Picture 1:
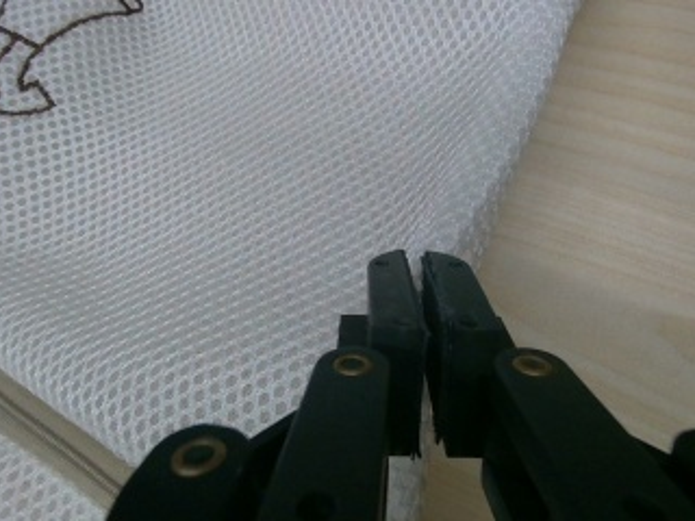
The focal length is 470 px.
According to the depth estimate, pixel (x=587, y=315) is 14.6 cm from the camera.
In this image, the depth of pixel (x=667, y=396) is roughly 13.6 cm.
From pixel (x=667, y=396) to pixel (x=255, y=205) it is 14.0 cm.
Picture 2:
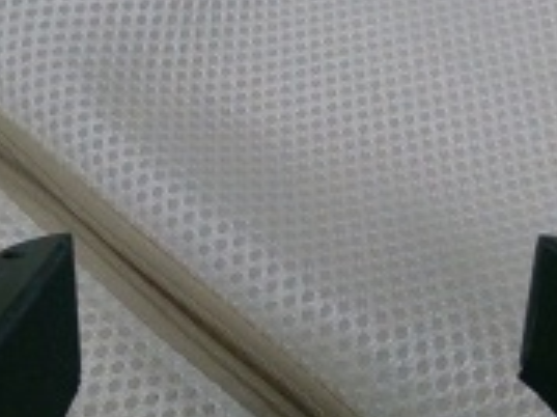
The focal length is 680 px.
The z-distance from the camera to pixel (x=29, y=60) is 16.8 cm.
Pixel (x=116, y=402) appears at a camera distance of 14.1 cm.
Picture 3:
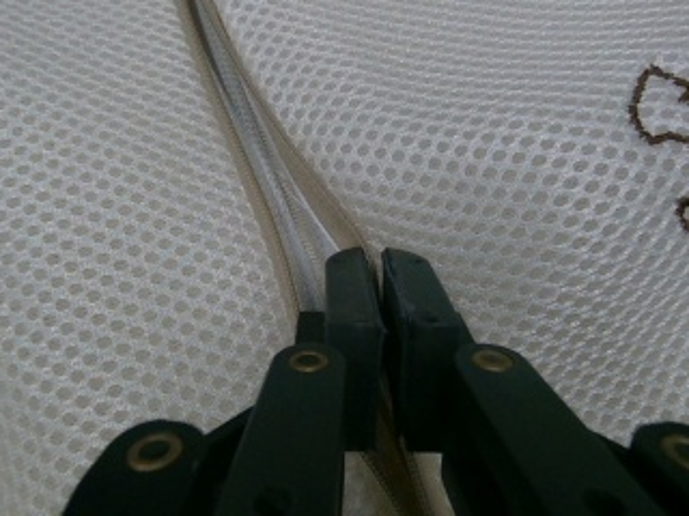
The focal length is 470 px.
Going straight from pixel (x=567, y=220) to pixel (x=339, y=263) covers 5.6 cm.
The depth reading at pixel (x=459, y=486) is 7.1 cm.
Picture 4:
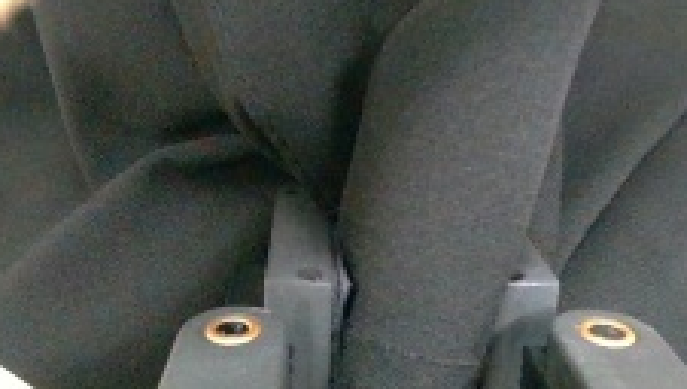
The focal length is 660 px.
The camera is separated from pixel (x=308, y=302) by 7.9 cm.
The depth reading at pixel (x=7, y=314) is 11.5 cm.
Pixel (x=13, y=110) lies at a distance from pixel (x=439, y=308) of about 11.3 cm.
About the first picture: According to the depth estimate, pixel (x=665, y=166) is 15.2 cm from the camera.
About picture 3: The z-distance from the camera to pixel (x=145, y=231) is 9.4 cm.
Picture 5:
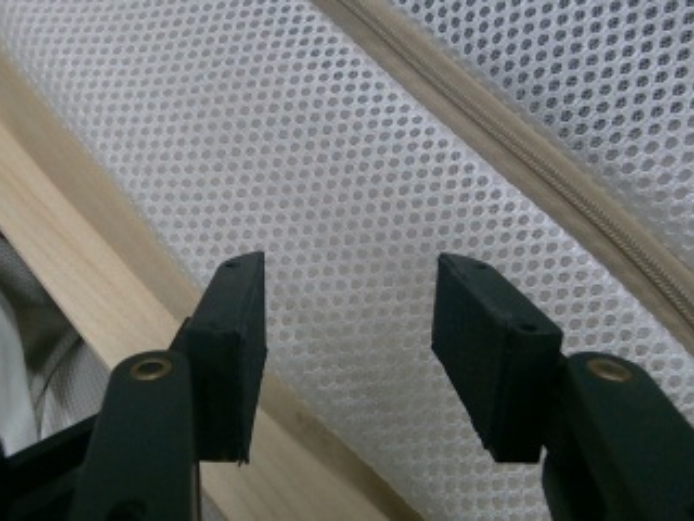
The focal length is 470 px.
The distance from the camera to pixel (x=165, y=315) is 14.0 cm.
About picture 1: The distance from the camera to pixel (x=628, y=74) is 16.2 cm.
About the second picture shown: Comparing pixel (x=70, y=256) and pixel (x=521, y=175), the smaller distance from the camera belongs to pixel (x=70, y=256).
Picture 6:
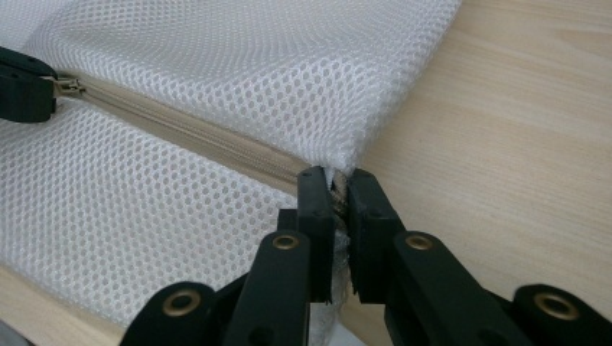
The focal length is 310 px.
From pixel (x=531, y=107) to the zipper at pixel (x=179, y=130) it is 17.6 cm.
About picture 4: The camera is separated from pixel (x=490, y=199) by 8.1 cm.
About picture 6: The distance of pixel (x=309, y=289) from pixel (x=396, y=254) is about 2.0 cm.
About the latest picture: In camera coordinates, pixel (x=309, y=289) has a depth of 6.1 cm.
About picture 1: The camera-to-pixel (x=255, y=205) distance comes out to 15.3 cm.
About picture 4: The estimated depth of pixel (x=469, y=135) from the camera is 8.3 cm.
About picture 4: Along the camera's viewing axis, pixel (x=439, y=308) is 8.0 cm out.
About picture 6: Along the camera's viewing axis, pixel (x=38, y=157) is 15.2 cm out.
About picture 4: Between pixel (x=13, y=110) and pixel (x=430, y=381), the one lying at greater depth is pixel (x=13, y=110).
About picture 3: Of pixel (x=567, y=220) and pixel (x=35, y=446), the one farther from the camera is pixel (x=567, y=220).
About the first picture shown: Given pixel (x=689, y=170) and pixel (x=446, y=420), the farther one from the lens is pixel (x=689, y=170).
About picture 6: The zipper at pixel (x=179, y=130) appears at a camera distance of 14.6 cm.
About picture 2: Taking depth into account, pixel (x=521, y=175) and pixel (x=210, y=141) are 7.7 cm apart.
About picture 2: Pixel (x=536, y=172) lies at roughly 17.0 cm from the camera.
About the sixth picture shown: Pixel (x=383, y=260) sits 7.5 cm from the camera.
